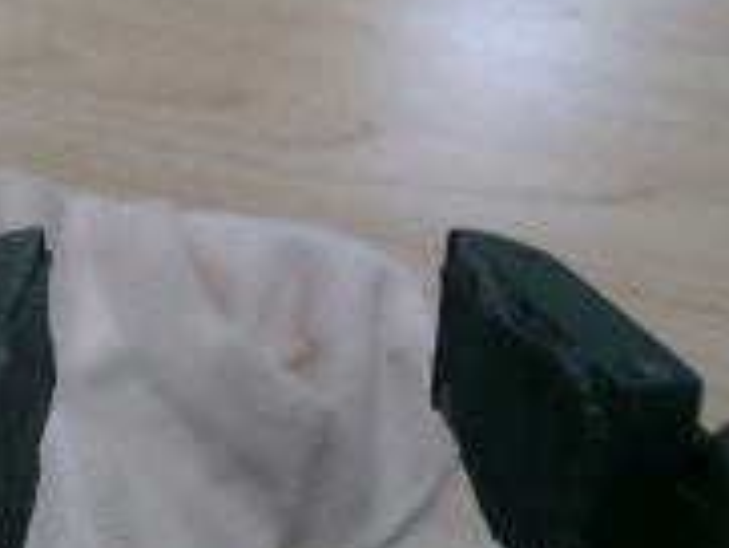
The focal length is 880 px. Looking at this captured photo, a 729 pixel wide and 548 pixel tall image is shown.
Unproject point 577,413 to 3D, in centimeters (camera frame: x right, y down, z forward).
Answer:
(1.7, 1.1, 7.6)

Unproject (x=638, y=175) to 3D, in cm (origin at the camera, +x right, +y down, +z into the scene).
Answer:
(6.3, -2.4, 22.5)

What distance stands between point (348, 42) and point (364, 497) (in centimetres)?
12.4

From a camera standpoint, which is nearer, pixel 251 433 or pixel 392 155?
pixel 251 433

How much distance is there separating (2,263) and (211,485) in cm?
8.3

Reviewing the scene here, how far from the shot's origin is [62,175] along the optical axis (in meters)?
0.194

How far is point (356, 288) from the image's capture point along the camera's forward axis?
7.54 inches

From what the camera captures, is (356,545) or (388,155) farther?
(388,155)

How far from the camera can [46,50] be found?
216 mm

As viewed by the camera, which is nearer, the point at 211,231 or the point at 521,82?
the point at 211,231

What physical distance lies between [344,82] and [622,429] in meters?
0.166

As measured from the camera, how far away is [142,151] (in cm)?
20.2

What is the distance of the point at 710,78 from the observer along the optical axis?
24.9cm

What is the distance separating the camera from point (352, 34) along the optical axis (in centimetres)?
23.8

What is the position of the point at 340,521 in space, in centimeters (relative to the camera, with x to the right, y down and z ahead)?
(-0.5, 4.5, 16.2)

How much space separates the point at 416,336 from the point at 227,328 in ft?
0.128

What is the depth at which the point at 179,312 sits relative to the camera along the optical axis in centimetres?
18.0

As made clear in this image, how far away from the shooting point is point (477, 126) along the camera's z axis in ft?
0.738

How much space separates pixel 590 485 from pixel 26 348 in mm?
51

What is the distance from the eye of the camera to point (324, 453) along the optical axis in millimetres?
169

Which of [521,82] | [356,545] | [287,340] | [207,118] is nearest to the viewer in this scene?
[356,545]

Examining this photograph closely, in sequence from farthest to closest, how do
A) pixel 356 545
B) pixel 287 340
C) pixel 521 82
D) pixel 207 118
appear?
pixel 521 82
pixel 207 118
pixel 287 340
pixel 356 545

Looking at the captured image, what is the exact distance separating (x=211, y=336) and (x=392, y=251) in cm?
4.6
